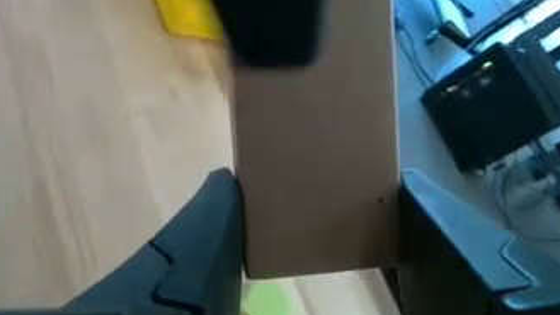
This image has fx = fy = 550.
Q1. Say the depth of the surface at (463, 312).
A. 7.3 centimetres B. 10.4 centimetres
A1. A

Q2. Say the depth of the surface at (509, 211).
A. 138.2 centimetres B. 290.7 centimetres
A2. B

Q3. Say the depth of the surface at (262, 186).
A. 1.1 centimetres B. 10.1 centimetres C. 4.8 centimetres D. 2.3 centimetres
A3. B

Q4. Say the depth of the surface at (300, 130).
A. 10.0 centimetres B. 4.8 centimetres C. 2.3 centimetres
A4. A

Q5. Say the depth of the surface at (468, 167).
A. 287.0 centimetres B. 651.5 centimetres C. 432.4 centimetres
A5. A

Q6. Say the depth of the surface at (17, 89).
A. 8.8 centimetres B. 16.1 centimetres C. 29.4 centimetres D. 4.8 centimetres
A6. C

